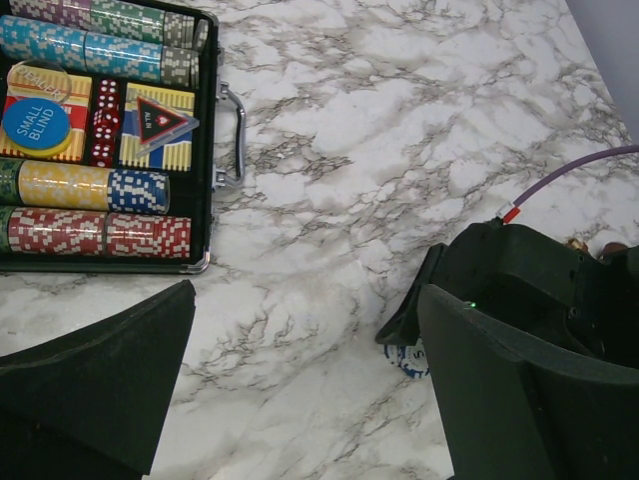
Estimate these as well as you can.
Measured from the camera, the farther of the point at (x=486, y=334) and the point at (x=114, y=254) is the point at (x=114, y=254).
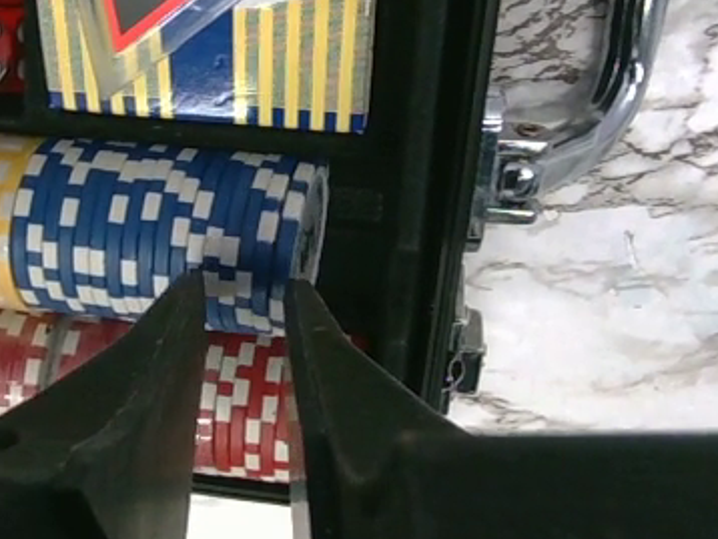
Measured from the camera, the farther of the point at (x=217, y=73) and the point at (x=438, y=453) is the point at (x=217, y=73).
